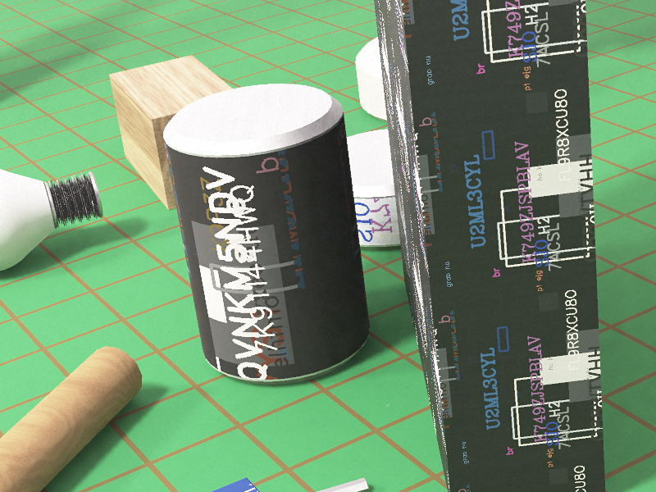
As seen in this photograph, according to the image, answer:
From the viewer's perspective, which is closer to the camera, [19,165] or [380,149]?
[380,149]

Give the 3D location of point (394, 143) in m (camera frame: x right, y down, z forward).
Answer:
(0.027, -0.043, 0.565)

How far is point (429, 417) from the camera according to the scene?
534 mm

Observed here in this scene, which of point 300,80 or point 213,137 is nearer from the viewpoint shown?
point 213,137

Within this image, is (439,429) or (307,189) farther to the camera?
(307,189)

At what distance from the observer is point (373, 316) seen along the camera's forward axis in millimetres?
614

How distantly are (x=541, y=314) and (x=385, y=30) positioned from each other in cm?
13.4

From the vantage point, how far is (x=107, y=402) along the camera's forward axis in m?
0.543

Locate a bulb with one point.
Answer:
[40, 211]

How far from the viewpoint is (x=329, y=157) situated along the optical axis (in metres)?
0.539

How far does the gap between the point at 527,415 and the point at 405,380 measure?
0.110 metres

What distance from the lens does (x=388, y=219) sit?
0.663 m

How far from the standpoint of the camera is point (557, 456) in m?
0.465

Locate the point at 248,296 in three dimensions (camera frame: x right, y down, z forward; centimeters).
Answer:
(-3.2, 2.0, 54.9)

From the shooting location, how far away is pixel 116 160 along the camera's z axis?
0.836m

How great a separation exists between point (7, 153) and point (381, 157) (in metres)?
0.293

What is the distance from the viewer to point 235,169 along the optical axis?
20.66 inches

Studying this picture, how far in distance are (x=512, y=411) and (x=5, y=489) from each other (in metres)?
0.184
